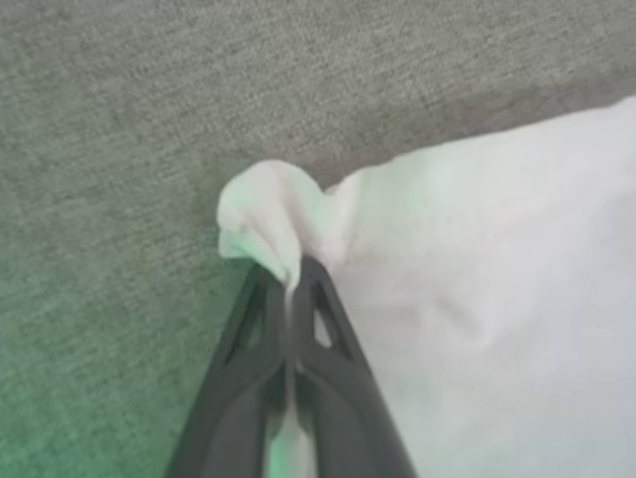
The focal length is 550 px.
The surface at (566,414) has a depth from the camera of 10.8 cm.
From where the picture was taken, the white sleeve near (546,244) is about 10.7 cm away.
Measured point to point, the surface at (566,414) and the surface at (540,227) are 3.7 cm apart.
